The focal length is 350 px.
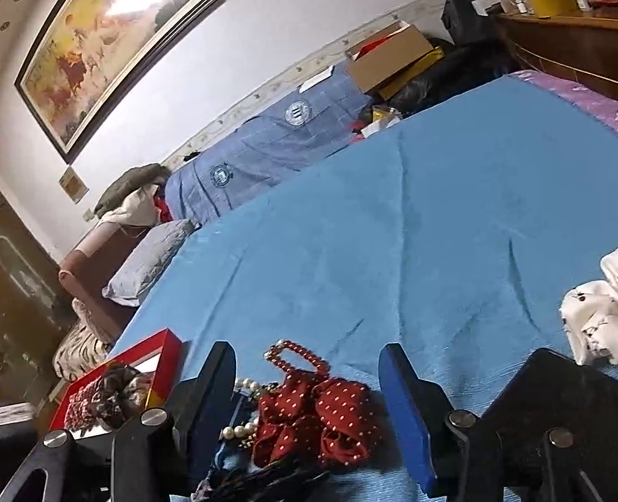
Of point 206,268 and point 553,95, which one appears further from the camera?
point 206,268

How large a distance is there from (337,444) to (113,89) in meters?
2.604

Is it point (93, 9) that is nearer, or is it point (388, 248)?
point (388, 248)

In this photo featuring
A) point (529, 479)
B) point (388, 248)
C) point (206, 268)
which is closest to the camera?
point (529, 479)

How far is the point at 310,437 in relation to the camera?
19.5cm

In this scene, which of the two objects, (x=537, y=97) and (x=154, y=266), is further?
(x=154, y=266)

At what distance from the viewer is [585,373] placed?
0.445 ft

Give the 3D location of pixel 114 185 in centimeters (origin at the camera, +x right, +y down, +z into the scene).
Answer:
(-131.5, -44.9, 206.9)

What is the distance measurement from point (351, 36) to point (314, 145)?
65.1 cm

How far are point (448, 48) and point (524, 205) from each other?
3.938 feet

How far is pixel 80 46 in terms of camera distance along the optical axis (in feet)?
5.883

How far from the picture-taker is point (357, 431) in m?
0.177

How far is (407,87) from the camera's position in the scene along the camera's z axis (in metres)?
1.159

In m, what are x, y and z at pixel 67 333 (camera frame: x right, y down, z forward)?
(-2.569, 0.866, 2.980)

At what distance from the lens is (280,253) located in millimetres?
495

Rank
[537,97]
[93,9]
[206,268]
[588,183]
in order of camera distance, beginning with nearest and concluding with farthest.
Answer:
[588,183], [537,97], [206,268], [93,9]

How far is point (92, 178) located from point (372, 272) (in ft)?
9.747

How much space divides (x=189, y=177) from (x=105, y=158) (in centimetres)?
97.8

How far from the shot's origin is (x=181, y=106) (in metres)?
2.020

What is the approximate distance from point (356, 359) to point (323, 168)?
48.4 centimetres

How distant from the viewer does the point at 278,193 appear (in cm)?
71.5

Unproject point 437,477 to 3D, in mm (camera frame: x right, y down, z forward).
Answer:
(28, 49, 61)

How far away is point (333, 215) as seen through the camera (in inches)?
19.14
